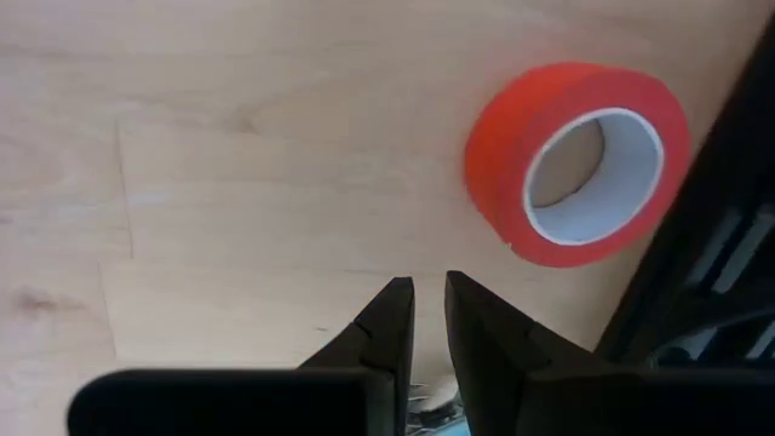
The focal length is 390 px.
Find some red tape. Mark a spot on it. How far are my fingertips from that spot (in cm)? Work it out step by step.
Where the fingertips would meet: pixel (426, 288), depth ≈ 10.9 cm
Red tape: pixel (577, 162), depth ≈ 14.4 cm
Forward = object depth − fingertip depth = 14.4 − 10.9 = 3.5 cm
Right of the fingertips ≈ 5.9 cm
Down from the fingertips ≈ -4.0 cm
Total distance = √(forward² + right² + down²) = √(3.5² + 5.9² + (-4.0)²) = 7.9 cm
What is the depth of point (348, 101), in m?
0.12
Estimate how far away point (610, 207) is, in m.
0.14
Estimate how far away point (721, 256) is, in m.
0.16
